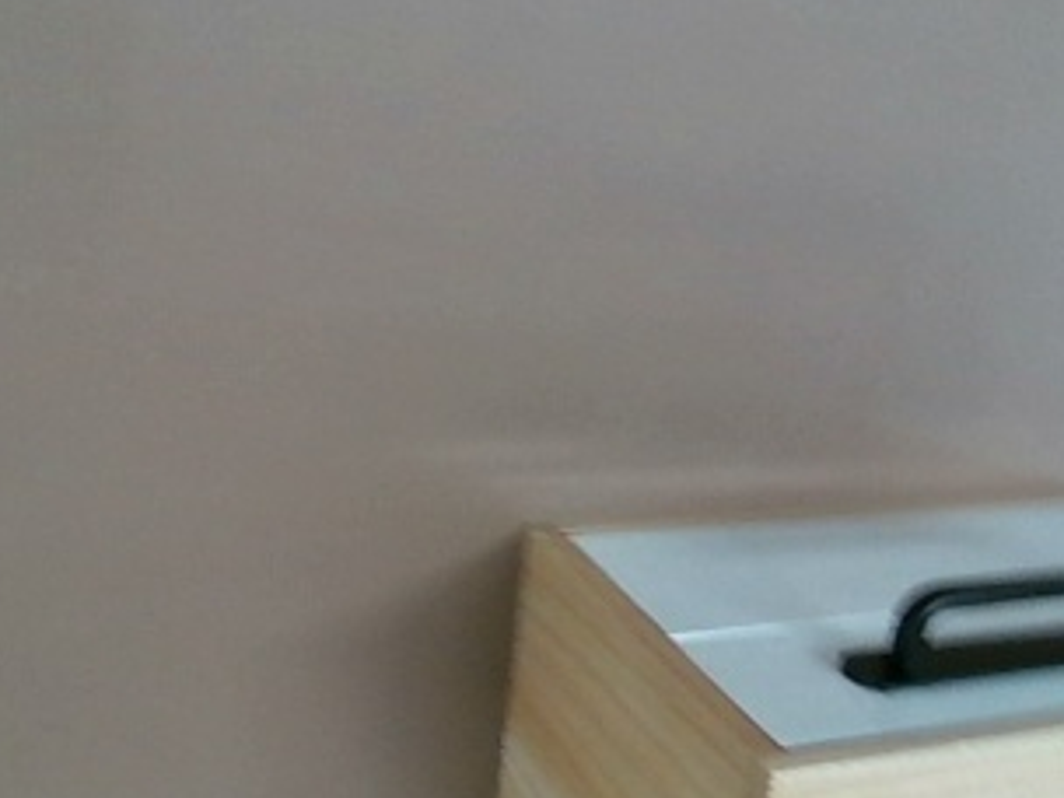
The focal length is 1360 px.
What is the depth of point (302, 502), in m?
0.576
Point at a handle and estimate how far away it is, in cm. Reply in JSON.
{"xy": [915, 663], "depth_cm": 50.3}
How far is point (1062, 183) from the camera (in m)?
0.671
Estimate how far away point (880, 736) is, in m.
0.465
